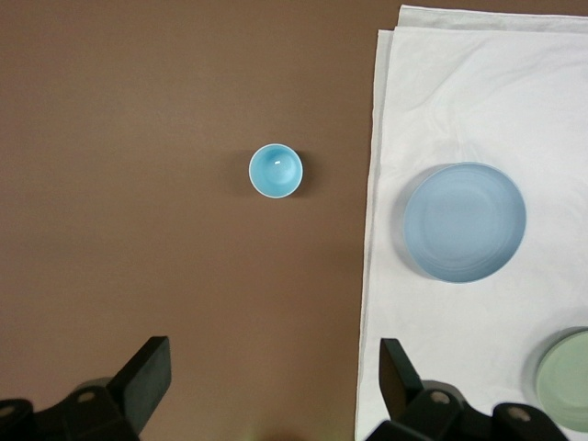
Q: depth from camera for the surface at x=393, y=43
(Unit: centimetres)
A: 54.3 cm
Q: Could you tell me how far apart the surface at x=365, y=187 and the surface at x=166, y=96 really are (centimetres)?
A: 35.0 cm
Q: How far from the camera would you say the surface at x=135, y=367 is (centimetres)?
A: 12.3 cm
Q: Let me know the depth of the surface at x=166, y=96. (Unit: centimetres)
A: 56.5 cm
